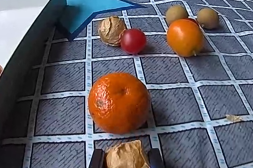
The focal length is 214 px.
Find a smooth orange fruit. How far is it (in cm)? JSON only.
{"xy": [185, 37], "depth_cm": 17.5}
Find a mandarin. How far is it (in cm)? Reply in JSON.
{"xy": [119, 102], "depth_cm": 12.2}
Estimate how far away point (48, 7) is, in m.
0.200
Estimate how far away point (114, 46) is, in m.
0.203
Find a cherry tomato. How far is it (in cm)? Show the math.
Position in the image: (133, 41)
Opposite edges: (119, 41), (147, 41)
Apparent size = 147 − 119 = 28 px
Real size ≈ 2.4 cm
Depth = focal length × real size ÷ apparent size = 214 × 2.4 ÷ 28 = 18.3 cm
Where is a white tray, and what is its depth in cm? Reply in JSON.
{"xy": [16, 74], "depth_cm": 15.2}
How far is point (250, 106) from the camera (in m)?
0.155
